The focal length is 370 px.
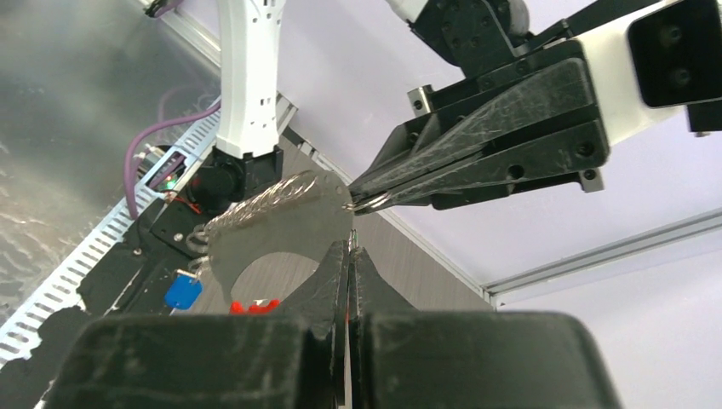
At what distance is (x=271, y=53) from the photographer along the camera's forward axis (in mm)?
406

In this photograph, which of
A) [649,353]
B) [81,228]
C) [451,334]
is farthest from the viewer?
[649,353]

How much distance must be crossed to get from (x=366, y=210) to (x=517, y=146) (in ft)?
0.258

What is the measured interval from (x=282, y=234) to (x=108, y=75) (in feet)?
1.703

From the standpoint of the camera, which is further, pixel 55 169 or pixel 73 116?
pixel 73 116

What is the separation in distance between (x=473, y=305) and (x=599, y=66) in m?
0.834

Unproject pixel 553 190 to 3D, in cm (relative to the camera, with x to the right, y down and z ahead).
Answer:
(41.7, -3.9, 77.4)

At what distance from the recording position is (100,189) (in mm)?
460

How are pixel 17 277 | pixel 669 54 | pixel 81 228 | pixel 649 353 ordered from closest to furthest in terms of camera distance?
pixel 669 54, pixel 17 277, pixel 81 228, pixel 649 353

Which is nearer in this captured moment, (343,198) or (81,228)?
(343,198)

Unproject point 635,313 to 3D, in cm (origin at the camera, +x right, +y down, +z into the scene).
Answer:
(57.1, 21.5, 74.5)

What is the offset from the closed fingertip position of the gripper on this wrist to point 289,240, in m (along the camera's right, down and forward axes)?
(-0.030, -0.002, 0.034)

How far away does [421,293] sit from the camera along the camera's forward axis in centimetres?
80.3

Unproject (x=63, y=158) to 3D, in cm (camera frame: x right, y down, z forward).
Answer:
(-35.9, -6.1, 44.7)

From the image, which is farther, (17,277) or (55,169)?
(55,169)

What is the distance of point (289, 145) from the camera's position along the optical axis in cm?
72.7

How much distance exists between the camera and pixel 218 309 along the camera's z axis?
498 mm

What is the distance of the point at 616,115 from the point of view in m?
0.171

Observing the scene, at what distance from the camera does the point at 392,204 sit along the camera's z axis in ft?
0.580

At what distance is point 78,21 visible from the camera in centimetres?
53.6

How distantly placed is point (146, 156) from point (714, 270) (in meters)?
1.009

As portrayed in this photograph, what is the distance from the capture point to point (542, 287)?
0.940 m

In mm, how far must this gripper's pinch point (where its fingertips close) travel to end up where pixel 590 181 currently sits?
131

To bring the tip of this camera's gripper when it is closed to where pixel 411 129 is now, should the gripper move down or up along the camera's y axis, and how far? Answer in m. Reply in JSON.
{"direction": "up", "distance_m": 0.066}

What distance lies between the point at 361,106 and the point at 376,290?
26.99 inches

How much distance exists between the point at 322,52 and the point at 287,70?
8.6 centimetres

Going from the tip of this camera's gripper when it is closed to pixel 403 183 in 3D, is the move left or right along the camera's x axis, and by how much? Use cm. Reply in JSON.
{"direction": "right", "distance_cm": 2.5}
